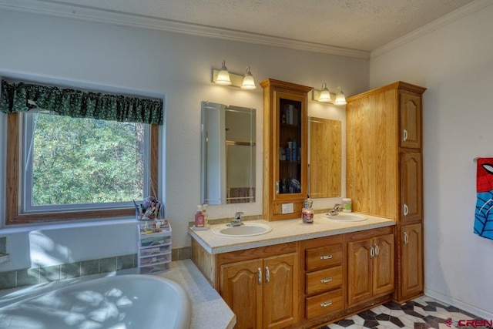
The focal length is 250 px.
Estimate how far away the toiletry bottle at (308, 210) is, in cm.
222.1
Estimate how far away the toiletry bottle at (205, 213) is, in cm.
209.2
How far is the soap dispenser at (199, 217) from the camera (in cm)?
202.1
